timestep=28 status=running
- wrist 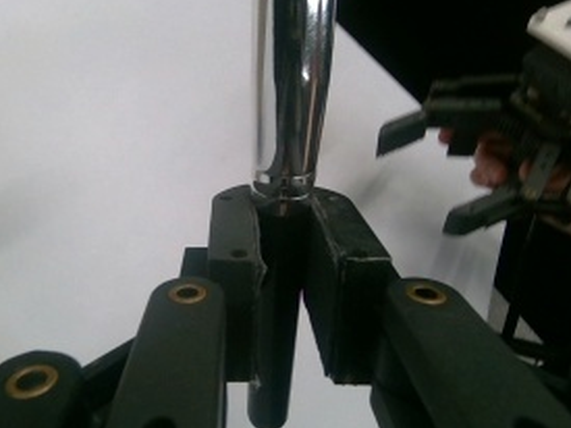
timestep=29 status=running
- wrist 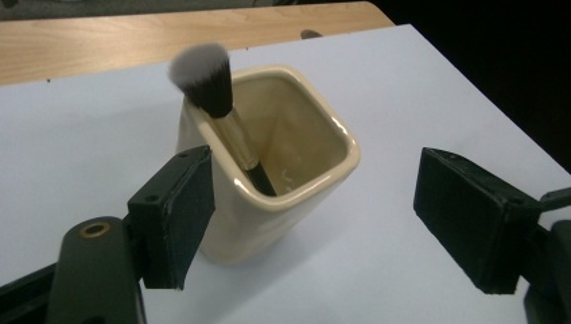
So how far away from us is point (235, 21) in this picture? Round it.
16 inches
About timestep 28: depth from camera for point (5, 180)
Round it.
8 inches
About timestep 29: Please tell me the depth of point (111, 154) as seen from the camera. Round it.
9 inches
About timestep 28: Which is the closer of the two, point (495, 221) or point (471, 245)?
point (495, 221)
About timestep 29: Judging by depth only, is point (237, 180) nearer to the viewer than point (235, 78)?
yes
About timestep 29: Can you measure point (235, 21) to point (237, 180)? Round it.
14 inches
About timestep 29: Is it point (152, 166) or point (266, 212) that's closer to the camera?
point (266, 212)
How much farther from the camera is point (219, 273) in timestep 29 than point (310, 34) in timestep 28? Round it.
5 inches
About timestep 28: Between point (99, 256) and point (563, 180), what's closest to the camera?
point (99, 256)
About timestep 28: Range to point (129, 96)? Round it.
11 inches
